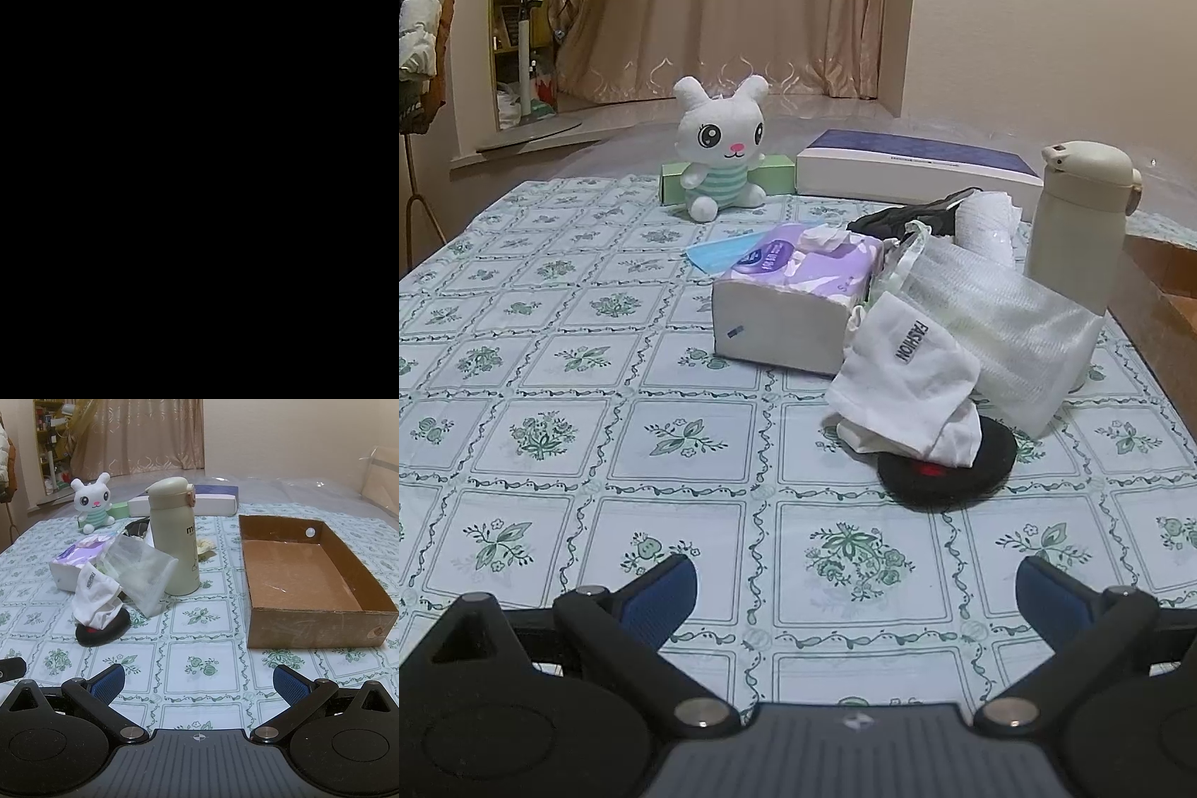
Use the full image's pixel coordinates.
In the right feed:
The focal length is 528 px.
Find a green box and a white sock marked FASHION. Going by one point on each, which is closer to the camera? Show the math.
Green box: pixel (772, 173), depth ≈ 67.2 cm
White sock marked FASHION: pixel (907, 385), depth ≈ 30.8 cm
Comparison: 30.8 < 67.2
Closer to the camera: white sock marked FASHION
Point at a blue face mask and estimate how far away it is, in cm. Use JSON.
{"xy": [723, 250], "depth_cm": 51.6}
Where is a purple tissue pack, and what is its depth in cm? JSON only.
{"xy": [793, 297], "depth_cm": 33.5}
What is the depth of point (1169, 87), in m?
1.22
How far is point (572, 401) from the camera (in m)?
0.33
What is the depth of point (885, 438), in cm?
29.5
